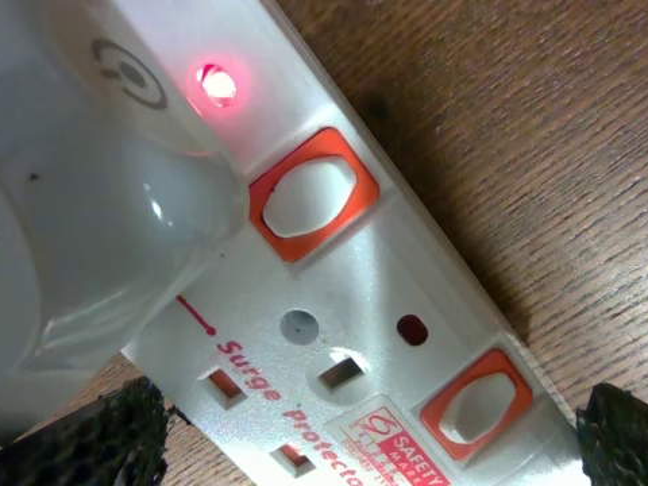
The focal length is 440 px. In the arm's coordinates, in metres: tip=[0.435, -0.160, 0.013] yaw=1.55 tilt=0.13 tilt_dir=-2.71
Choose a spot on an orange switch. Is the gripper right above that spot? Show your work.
Orange switch: at (469, 413)
Where the gripper would land: (375, 402)
Gap right in the image ≈ 0.019 m
Gap up in the image ≈ 0.001 m
Image right, in the arm's axes = (cos(yaw), sin(yaw)) = (cos(1.55), sin(1.55)) = (0.021, 1.000)
Image up, in the arm's axes = (-sin(yaw), cos(yaw)) = (-1.000, 0.021)
Move = gap right * image right + gap up * image up = 0.019 * (0.021, 1.000) + 0.001 * (-1.000, 0.021) = (-0.001, 0.019) m
Goal = tip + move = (0.435, -0.160) + (-0.001, 0.019) = (0.434, -0.141) m
Distance to move = sqrt((-0.001)^2 + 0.019^2) = 0.019 m
Lined up (within 0.02 m)? 0.019 < 0.02, so yes
